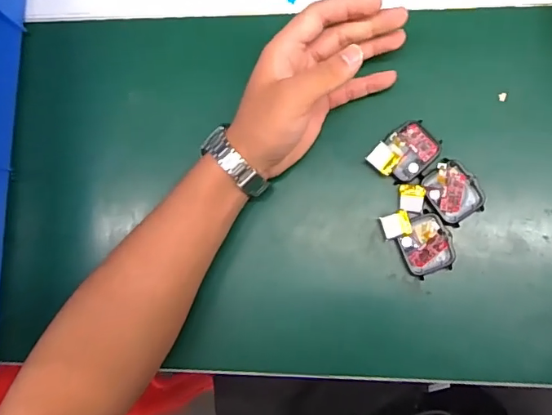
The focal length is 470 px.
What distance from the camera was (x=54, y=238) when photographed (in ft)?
1.432

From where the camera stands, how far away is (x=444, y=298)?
0.352 meters

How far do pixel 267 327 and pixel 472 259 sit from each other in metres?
0.168

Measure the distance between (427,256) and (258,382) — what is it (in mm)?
313

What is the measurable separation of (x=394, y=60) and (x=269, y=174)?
14.0 cm

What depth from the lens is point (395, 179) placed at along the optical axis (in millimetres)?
367

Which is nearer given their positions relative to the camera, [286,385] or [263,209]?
[263,209]

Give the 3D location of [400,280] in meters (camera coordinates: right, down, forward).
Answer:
(0.098, 0.057, 0.363)

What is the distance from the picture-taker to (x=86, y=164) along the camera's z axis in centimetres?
42.5

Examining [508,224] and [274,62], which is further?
[508,224]

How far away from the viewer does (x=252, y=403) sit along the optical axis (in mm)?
570

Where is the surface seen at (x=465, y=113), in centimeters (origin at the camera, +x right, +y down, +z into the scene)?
(15.4, -7.7, 37.4)

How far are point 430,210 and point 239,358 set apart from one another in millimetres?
189

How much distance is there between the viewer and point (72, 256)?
442 mm

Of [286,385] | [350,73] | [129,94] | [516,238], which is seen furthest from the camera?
[286,385]

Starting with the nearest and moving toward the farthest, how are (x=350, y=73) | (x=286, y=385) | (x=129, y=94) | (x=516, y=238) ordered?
(x=350, y=73) → (x=516, y=238) → (x=129, y=94) → (x=286, y=385)

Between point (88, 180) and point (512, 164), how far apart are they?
36.2cm

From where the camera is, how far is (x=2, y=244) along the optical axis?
0.404 m

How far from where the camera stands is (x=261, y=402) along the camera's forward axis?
22.11 inches

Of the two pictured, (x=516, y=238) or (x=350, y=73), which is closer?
(x=350, y=73)

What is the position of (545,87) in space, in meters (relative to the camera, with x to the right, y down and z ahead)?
(0.210, -0.093, 0.354)

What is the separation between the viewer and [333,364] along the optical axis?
0.366 metres

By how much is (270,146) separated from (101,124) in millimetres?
182
